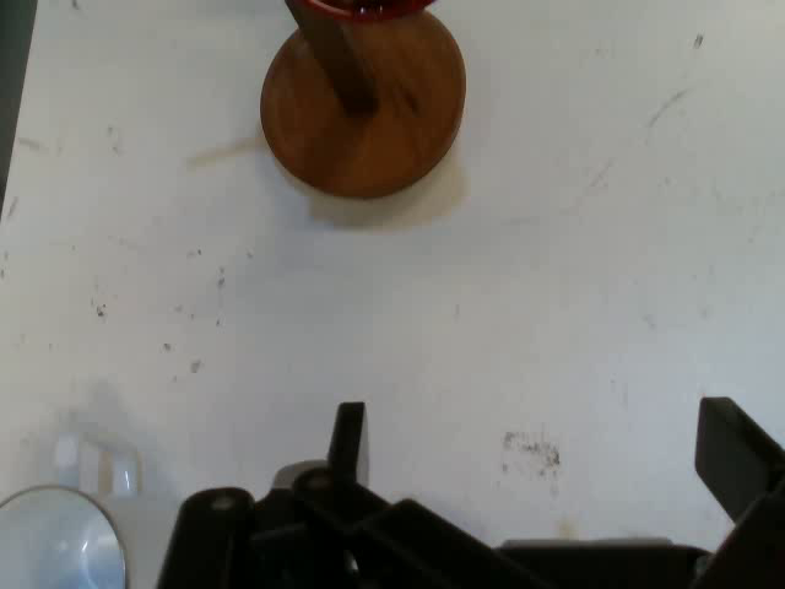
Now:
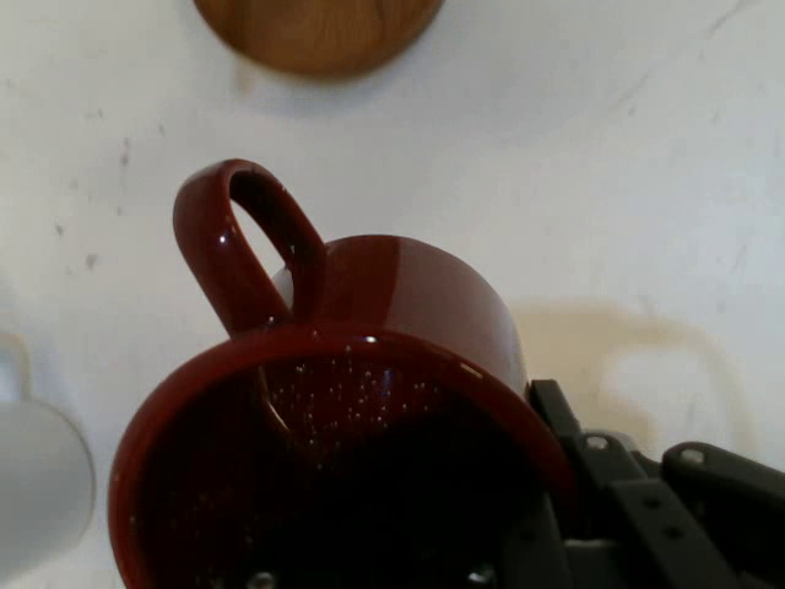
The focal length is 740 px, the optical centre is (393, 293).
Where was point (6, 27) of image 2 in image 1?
[118, 202]
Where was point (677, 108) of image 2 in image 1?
[645, 177]
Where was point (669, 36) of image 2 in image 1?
[627, 132]
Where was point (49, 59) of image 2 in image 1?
[155, 220]
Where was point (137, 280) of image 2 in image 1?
[237, 374]
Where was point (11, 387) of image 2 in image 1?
[126, 487]
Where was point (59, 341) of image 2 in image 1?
[169, 439]
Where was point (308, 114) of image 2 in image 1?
[366, 225]
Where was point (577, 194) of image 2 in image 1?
[585, 247]
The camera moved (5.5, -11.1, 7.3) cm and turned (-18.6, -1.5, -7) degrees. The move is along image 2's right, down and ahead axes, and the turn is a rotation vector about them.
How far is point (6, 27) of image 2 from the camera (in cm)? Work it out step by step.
In image 1: (118, 202)
Lens distortion: small
With the camera's turn undone = (118, 202) rotated by (18.6, 1.5, 7) degrees = (142, -96)
Parallax in x = 142 - 6 = 136 px
Pixels from centre = 142 - 393 = -251 px
Depth = (focal length * move right - pixels from centre * move ahead) / parallax = (740 * 5.5 - (-251) * 7.3) / 136 = (4070 - (-1832.3)) / 136 = 5902.3 / 136 = 43.4 cm
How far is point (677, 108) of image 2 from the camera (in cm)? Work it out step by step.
In image 1: (645, 177)
Lens distortion: small
With the camera's turn undone = (645, 177) rotated by (18.6, 1.5, 7) degrees = (725, -56)
Parallax in y = -56 - 108 = -164 px
Pixels from centre = -56 - 293 = -349 px
Depth = (focal length * move down - pixels from centre * move ahead) / parallax = (740 * (-11.1) - (-349) * 7.3) / (-164) = (-8214 - (-2547.7)) / (-164) = -5666.3 / (-164) = 34.6 cm
